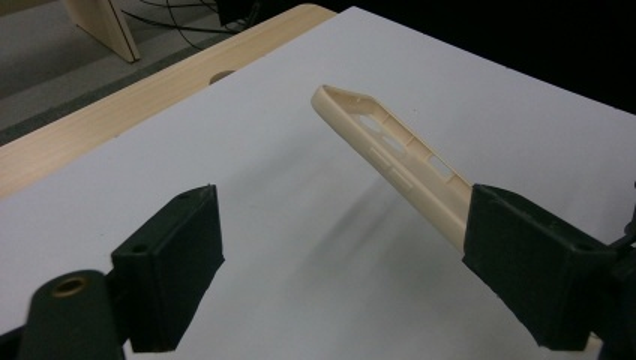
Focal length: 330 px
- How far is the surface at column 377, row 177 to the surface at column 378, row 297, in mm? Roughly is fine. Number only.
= 112
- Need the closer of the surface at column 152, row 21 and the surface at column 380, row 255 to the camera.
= surface at column 380, row 255
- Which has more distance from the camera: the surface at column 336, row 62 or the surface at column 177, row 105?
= surface at column 336, row 62
